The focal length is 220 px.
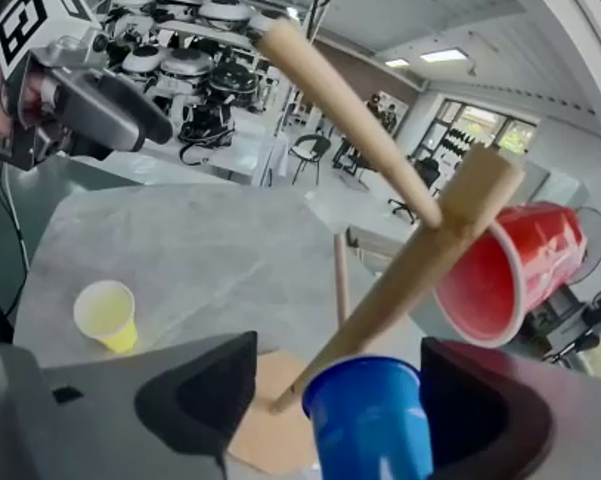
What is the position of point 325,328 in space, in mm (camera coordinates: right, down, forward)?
(41, 158, 380)

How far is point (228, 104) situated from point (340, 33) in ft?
15.999

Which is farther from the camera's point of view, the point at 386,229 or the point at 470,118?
the point at 470,118

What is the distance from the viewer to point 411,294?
8.4 centimetres

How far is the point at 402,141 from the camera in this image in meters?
4.664

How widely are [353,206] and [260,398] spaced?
311.9 cm

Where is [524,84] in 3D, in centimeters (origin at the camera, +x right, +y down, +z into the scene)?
(321.3, -230.7, 180.4)

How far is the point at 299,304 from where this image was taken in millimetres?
403

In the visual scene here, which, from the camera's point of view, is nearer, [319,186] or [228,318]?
[228,318]

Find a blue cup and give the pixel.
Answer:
[369, 448]

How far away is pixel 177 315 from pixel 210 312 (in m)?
0.050

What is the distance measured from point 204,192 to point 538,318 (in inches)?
120.92

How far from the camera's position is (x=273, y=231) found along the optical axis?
21.36 inches

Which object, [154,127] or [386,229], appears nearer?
[154,127]

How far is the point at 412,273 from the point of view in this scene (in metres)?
0.081

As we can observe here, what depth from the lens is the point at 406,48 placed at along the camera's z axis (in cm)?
302.4

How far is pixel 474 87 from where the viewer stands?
307.9 centimetres

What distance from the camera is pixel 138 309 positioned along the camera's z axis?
0.991ft
